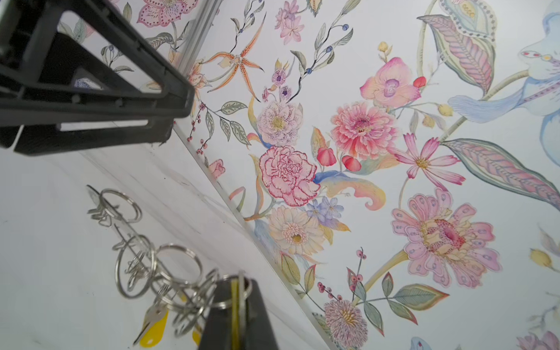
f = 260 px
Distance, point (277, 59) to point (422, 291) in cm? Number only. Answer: 53.2
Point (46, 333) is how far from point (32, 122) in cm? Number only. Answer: 35.4
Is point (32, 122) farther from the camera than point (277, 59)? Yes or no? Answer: no
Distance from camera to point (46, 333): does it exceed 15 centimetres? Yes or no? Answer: yes
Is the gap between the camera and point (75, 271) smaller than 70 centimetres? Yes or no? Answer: yes
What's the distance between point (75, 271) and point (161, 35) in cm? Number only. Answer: 57.1
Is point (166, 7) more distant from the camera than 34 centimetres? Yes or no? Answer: yes
